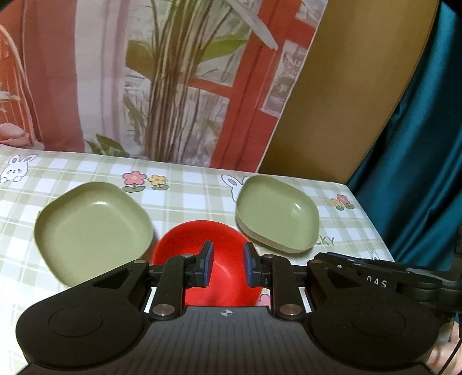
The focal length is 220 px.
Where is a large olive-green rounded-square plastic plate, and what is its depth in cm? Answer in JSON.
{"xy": [92, 227], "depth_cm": 23.7}
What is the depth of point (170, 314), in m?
0.057
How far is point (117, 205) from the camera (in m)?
0.266
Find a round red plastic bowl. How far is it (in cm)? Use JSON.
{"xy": [199, 234], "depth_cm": 23.7}
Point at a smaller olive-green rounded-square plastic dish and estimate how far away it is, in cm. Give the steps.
Position in the image: (277, 213)
Endpoints: (237, 197), (319, 233)
Size in pixels = √((319 − 237)² + (233 − 197)²) = 90 px
Real size ≈ 14.2 cm
Depth = focal length × real size ÷ size in pixels = 220 × 14.2 ÷ 90 = 34.7 cm
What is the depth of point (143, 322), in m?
0.052
